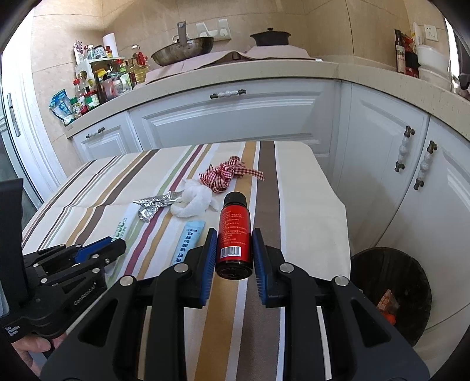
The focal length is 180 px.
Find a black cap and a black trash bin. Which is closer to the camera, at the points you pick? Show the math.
Black cap: at (234, 197), depth ≈ 14.4 cm
Black trash bin: at (377, 269), depth ≈ 29.7 cm
Comparison: 14.4 < 29.7
Closer: black cap
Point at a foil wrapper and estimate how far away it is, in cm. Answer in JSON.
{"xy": [150, 205], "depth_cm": 23.2}
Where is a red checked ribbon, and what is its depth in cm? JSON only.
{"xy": [217, 178], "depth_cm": 25.0}
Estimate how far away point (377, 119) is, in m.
0.366
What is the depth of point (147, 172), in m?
0.346
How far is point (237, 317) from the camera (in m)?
0.122
